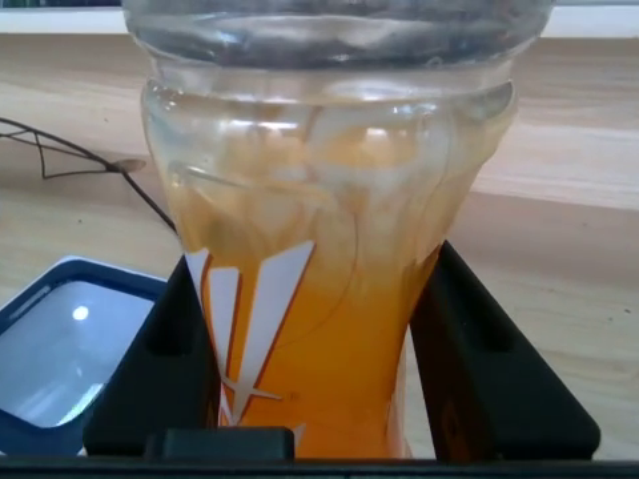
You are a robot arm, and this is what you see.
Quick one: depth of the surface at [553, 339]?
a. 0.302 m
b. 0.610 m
a. 0.302 m
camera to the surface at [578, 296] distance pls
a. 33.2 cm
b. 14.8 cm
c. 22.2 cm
a. 33.2 cm
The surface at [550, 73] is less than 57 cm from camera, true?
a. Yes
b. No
a. Yes
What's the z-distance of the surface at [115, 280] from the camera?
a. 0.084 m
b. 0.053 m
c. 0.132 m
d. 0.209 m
d. 0.209 m
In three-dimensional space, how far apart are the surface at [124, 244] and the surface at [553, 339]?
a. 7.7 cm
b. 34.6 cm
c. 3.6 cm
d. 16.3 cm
b. 34.6 cm
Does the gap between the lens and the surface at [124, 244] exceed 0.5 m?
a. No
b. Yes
a. No
